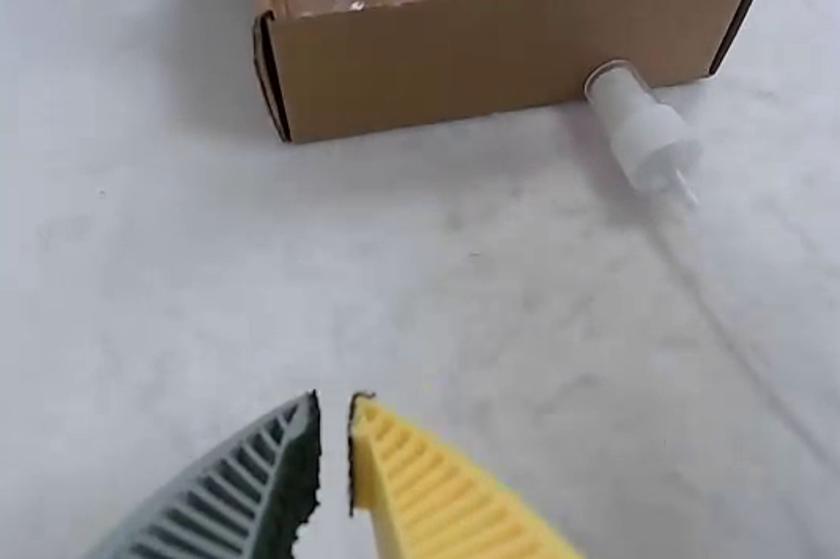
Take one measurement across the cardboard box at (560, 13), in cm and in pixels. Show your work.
Real span ≈ 15.8 cm
Edges: (257, 13), (746, 13)
Apparent span = 746 - 257 = 489 px
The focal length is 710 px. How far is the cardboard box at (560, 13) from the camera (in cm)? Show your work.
Distance = focal length * real span / apparent span = 710 * 15.8 / 489 = 22.9 cm
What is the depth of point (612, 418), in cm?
18.8
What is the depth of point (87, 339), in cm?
21.0
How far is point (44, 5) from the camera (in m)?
0.296
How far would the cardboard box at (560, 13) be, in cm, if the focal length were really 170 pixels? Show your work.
Distance = focal length * real span / apparent span = 170 * 15.8 / 489 = 5.5 cm
